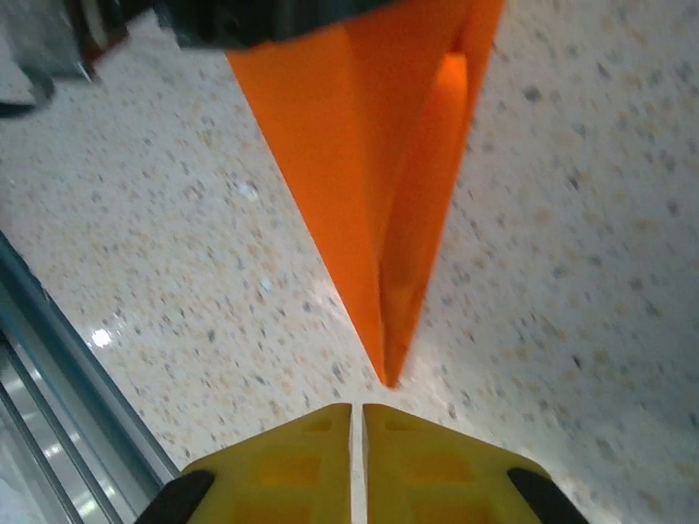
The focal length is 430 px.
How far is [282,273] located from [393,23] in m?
0.08

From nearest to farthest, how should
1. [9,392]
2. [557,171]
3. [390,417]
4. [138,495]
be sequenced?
1. [390,417]
2. [557,171]
3. [138,495]
4. [9,392]

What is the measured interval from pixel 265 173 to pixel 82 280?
130 millimetres

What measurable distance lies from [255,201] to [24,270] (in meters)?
0.19

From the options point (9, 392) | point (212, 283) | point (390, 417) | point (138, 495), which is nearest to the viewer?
point (390, 417)

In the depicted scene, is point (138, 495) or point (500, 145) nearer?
point (500, 145)

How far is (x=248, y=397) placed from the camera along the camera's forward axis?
0.16 meters

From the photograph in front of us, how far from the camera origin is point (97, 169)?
8.05 inches

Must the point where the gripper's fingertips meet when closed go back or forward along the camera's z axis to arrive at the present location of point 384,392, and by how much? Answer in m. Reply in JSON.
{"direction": "forward", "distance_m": 0.038}

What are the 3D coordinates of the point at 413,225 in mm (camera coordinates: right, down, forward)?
(17, -11, 119)

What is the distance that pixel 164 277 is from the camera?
0.18 m

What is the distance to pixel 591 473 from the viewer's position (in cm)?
10.3

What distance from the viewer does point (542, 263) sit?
107 millimetres

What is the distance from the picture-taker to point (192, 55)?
0.552ft

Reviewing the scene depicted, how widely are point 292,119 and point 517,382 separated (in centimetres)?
10.2

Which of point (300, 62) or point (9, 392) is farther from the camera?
point (9, 392)

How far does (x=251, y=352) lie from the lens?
158mm

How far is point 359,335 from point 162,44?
0.15 meters

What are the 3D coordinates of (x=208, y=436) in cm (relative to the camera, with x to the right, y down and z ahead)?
(-5.8, 6.9, 17.2)

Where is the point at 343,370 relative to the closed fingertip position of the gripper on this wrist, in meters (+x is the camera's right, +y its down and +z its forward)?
(-0.004, -0.001, 0.045)

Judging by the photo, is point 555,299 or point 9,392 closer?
point 555,299

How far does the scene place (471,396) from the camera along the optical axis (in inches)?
4.62

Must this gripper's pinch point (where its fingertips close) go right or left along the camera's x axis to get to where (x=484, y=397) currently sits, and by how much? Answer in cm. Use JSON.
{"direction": "right", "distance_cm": 3.5}

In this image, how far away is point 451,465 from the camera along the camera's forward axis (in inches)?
2.76

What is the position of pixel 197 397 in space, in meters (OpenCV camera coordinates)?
(-0.063, 0.054, 0.175)

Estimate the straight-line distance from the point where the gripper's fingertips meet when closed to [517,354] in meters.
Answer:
0.05
